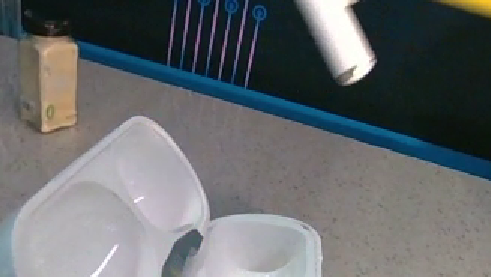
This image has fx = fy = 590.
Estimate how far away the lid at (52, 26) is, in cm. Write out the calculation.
Physical size ≈ 4.2 cm
Endpoints: (23, 20), (71, 31)
Size in the image = √((71 − 23)² + (31 − 20)²) = 49 px
Distance = focal length × physical size ÷ size in the image = 590 × 4.2 ÷ 49 = 50.6 cm
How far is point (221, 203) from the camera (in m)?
0.499
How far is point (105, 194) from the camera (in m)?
0.076
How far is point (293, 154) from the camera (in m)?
0.598
